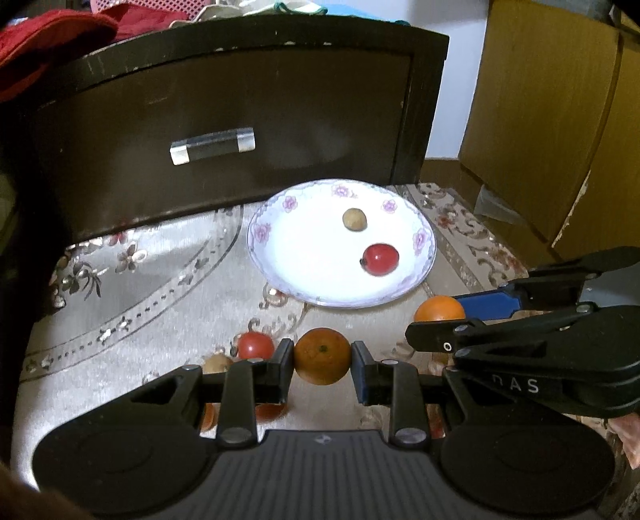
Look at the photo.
[INFO] depth at the point at (250,299): 0.26 meters
[INFO] depth at the point at (330,172): 0.35 meters
[INFO] depth at the orange seen at (322,356): 0.14 meters
[INFO] depth at the point at (556,287): 0.13 meters
[INFO] depth at the point at (347,103): 0.29 meters
